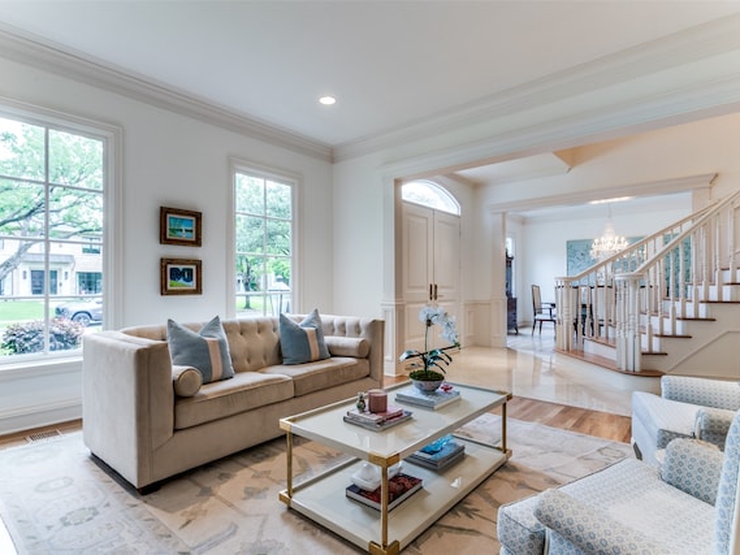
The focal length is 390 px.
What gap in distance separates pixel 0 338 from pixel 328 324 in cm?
254

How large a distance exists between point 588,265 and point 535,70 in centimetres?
686

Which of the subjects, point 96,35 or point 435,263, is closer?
point 96,35

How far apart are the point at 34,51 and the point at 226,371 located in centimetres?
281

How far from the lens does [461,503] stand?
1.99m

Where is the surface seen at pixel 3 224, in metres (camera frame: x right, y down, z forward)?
(-2.74, -0.40, 2.89)

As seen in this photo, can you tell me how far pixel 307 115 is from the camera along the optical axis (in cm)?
419

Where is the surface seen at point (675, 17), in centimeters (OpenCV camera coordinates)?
(204, -174, 263)

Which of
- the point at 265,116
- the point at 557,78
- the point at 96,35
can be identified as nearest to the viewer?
the point at 96,35

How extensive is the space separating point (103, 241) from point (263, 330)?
1.58 metres

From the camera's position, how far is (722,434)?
1.72m

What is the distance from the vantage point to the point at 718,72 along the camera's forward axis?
279 cm

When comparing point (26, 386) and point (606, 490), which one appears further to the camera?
point (26, 386)

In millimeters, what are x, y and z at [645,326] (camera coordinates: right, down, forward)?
(3042, 545, 4354)

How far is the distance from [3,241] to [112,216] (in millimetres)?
740

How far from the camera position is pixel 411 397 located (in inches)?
91.2

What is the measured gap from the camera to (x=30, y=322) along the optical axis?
3.01 m

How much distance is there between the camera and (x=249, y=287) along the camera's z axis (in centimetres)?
446

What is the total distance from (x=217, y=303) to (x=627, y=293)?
4.33m

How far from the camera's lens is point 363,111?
4.09 m

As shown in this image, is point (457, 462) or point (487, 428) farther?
point (487, 428)

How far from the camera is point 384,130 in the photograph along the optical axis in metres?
4.59

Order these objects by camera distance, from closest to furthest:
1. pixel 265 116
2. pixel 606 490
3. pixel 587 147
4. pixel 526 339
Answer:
pixel 606 490, pixel 265 116, pixel 587 147, pixel 526 339
